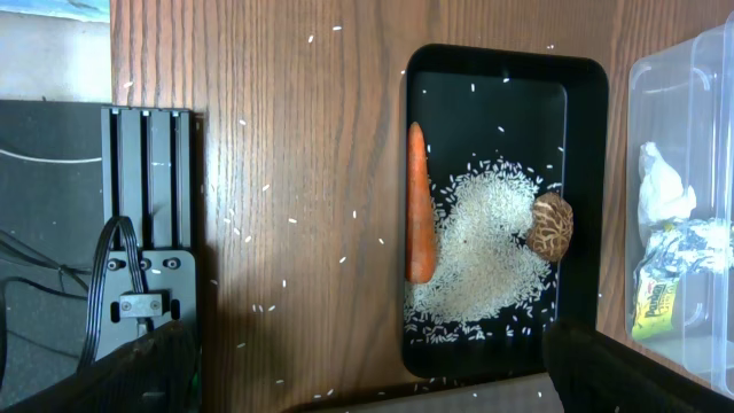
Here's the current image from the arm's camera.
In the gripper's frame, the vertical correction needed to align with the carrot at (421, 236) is 3.4 inches down.
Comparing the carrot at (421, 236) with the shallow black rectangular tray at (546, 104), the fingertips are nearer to the carrot.
